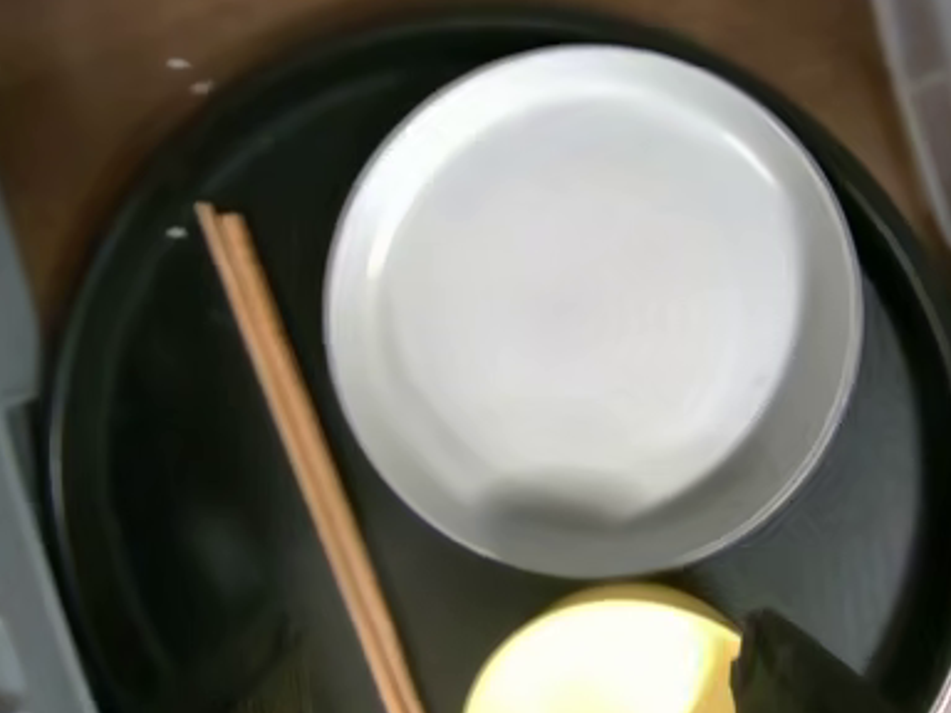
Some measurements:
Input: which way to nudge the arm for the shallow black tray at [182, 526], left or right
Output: left
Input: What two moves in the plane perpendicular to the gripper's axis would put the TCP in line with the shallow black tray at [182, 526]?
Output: left: 14.4 centimeters and down: 13.8 centimeters
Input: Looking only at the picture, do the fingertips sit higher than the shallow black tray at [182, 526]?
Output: no
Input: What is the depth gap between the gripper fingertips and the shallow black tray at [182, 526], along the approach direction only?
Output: approx. 20.7 centimeters
